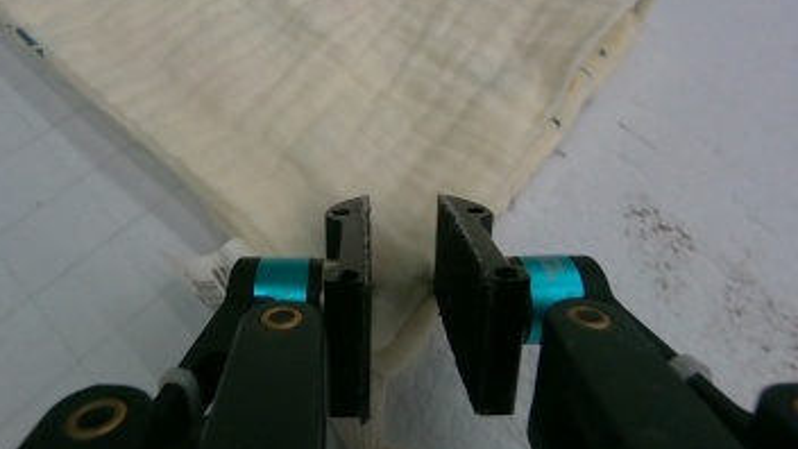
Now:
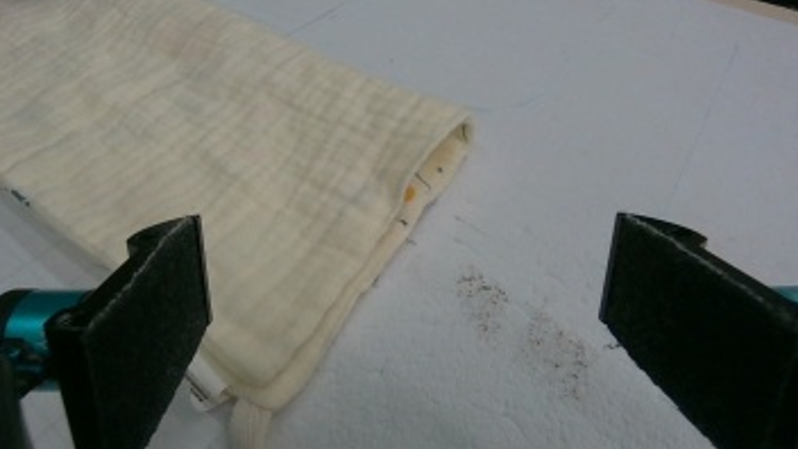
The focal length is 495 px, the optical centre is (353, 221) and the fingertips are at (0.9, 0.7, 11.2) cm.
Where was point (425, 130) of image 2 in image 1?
out of view
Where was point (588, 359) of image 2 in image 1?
out of view
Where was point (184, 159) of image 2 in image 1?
[250, 6]
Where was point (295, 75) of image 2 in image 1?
out of view
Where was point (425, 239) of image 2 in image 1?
[578, 151]
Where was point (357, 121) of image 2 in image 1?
out of view
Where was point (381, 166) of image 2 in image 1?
[532, 39]
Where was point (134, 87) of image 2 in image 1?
out of view
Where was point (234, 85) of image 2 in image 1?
out of view
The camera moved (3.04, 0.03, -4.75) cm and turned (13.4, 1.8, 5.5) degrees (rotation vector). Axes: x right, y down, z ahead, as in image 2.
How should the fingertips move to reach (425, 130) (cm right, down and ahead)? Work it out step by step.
Same point in image 1: out of view, so can't triangulate
Estimated depth: about 19.5 cm
Right of the camera = (x - centre x) * depth / focal length = (425 - 353) * 19.5 / 495 = 2.8 cm
Down from the camera = (y - centre y) * depth / focal length = (130 - 221) * 19.5 / 495 = -3.6 cm
From the fingertips = (right, down, depth) - fingertips = (2.8, -3.6, 19.5) - (0.9, 0.7, 11.2) = (1.9, -4.3, 8.3) cm
If I closed now, would that point be between the fingertips? no
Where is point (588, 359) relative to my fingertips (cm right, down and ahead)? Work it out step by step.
Same point in image 1: out of view, so can't triangulate
Estimated depth: about 15.4 cm
Right of the camera = (x - centre x) * depth / focal length = (588 - 353) * 15.4 / 495 = 7.3 cm
Down from the camera = (y - centre y) * depth / focal length = (359 - 221) * 15.4 / 495 = 4.3 cm
From the fingertips = (right, down, depth) - fingertips = (7.3, 4.3, 15.4) - (0.9, 0.7, 11.2) = (6.4, 3.6, 4.2) cm
If I closed now, would that point be between the fingertips? no
